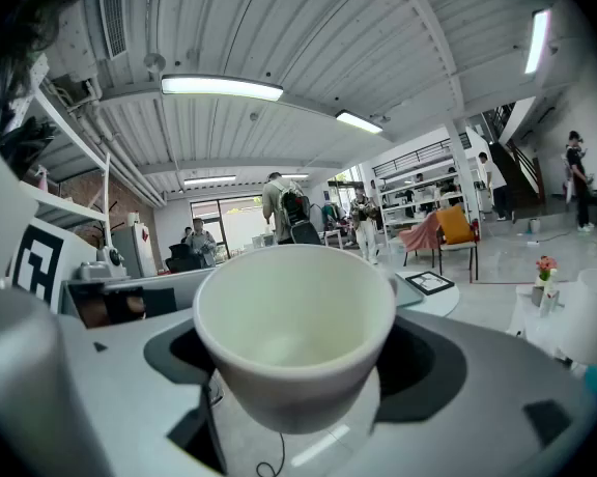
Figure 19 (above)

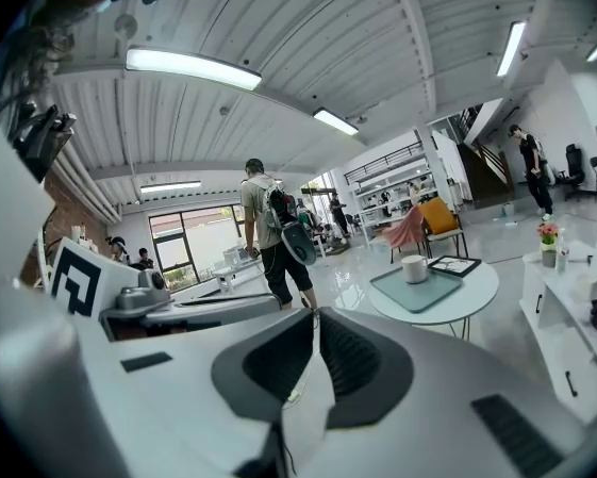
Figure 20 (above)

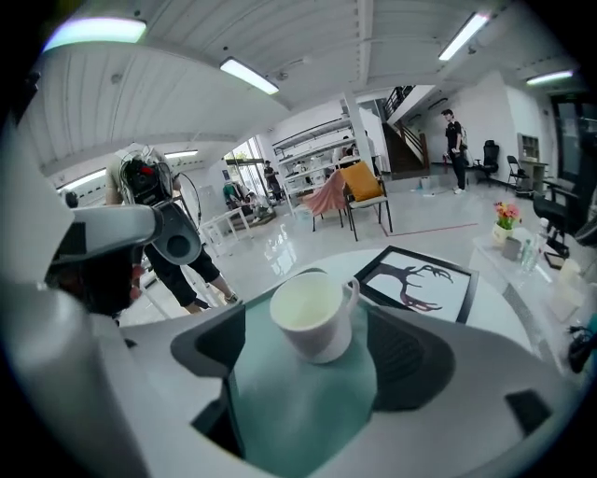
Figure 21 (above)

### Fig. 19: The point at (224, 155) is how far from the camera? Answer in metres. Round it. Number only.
2.8

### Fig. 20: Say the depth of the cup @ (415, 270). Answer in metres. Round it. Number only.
0.5

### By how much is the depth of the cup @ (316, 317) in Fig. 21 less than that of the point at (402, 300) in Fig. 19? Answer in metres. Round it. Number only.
0.4

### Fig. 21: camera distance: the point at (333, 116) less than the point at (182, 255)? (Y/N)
N

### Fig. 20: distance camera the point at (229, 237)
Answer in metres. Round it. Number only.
4.8

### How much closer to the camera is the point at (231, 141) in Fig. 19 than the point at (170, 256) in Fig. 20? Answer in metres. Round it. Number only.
1.5

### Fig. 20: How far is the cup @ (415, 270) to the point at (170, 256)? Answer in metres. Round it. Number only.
5.3

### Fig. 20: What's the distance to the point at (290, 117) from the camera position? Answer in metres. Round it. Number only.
2.3

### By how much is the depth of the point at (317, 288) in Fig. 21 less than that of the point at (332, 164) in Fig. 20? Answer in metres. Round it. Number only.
4.3

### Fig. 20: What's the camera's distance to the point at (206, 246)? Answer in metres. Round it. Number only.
4.4

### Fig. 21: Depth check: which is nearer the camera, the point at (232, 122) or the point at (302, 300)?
point at (302, 300)

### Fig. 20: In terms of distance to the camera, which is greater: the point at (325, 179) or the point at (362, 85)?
point at (325, 179)

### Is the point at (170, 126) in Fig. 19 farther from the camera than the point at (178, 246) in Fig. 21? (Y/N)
Y

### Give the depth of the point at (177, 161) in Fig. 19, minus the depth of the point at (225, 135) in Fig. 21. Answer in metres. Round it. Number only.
-0.6

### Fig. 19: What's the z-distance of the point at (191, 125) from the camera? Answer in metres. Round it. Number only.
1.7

